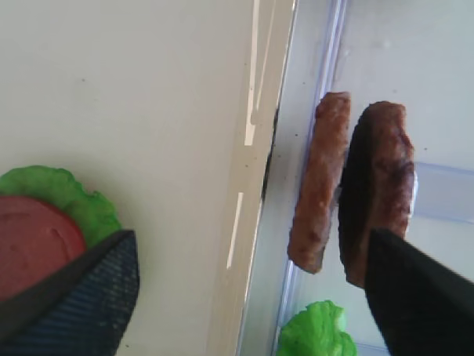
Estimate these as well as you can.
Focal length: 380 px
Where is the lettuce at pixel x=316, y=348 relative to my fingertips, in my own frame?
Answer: It needs 4.0 centimeters to the right, 11.8 centimeters down and 7.7 centimeters forward.
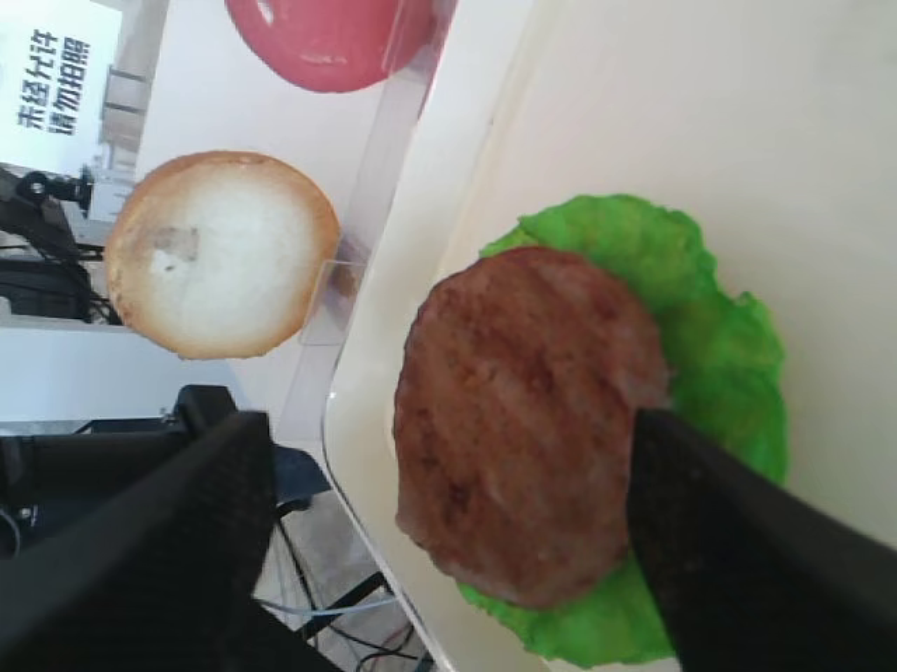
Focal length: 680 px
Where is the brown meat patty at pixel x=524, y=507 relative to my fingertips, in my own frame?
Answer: It needs 1.6 centimeters to the right, 2.4 centimeters down and 1.6 centimeters forward.
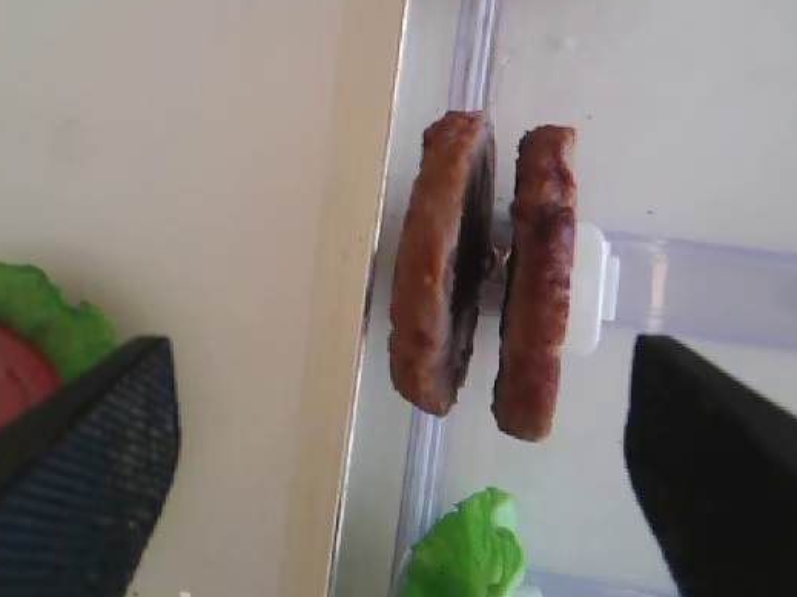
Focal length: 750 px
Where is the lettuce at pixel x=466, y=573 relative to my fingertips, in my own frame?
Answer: It needs 2.2 centimeters to the right, 13.6 centimeters down and 9.2 centimeters forward.
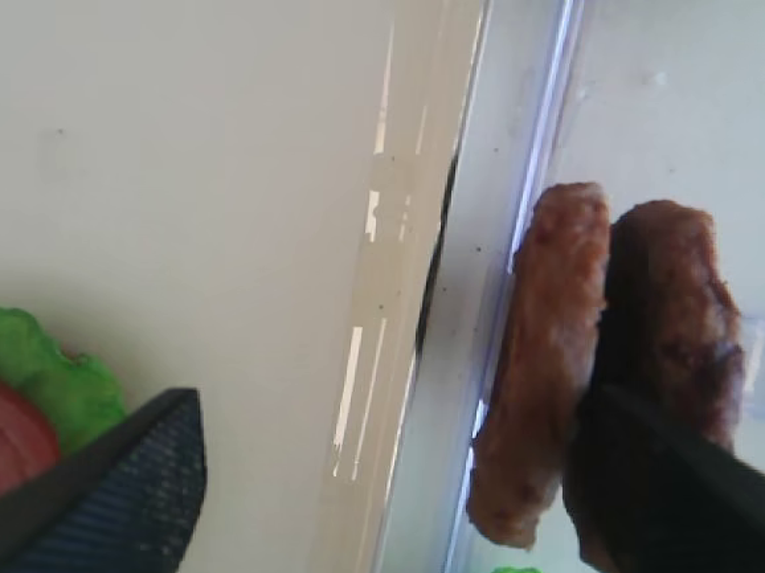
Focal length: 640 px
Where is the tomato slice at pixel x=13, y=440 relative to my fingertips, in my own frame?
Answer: It needs 11.8 centimeters to the left, 4.7 centimeters down and 6.7 centimeters forward.
